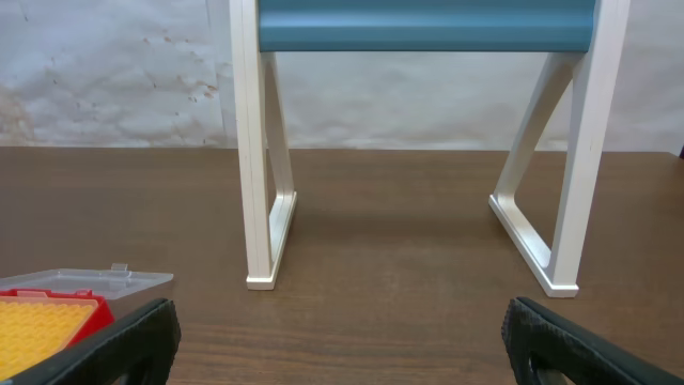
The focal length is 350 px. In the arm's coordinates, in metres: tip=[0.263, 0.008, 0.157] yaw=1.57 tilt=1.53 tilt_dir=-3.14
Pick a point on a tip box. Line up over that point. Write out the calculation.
Tip box: pixel (44, 319)
Spot straight below the gripper: below the picture
Gap right in the picture ~ -0.202 m
Gap up in the picture ~ 0.085 m
Picture right, in the arm's axes = (cos(yaw), sin(yaw)) = (cos(1.57), sin(1.57)) = (0.001, 1.000)
Picture up, in the arm's axes = (-sin(yaw), cos(yaw)) = (-1.000, 0.001)
Move = gap right * picture right + gap up * picture up = -0.202 * (0.001, 1.000) + 0.085 * (-1.000, 0.001) = (-0.085, -0.202) m
Goal = tip + move = (0.263, 0.008) + (-0.085, -0.202) = (0.178, -0.194) m
Length of the move = sqrt((-0.085)**2 + (-0.202)**2) = 0.219 m
Lined up before moving (within 0.02 m)? 0.219 >= 0.02, so no
